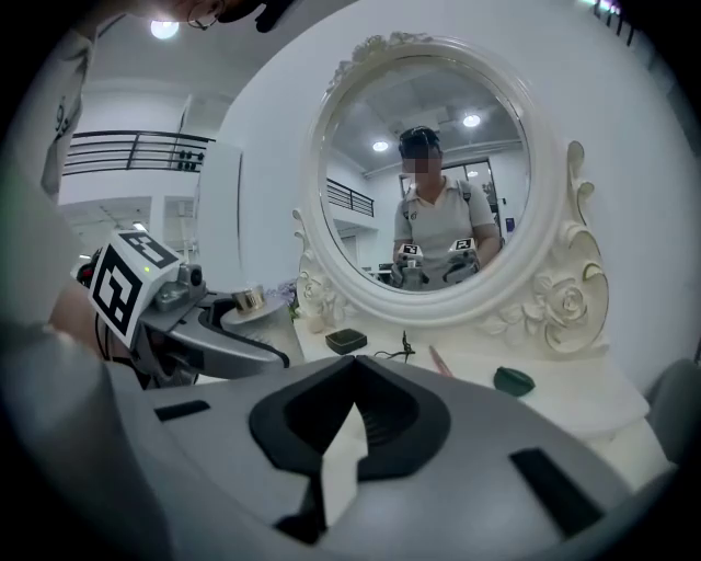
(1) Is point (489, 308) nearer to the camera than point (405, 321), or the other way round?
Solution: Point (489, 308).
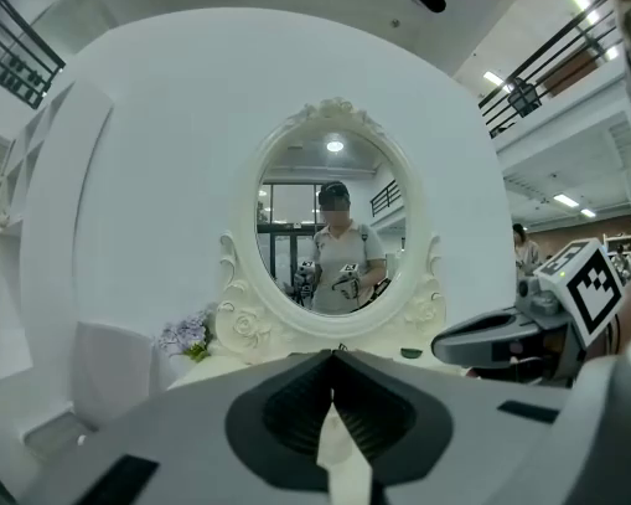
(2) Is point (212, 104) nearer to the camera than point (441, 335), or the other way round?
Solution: Point (441, 335).
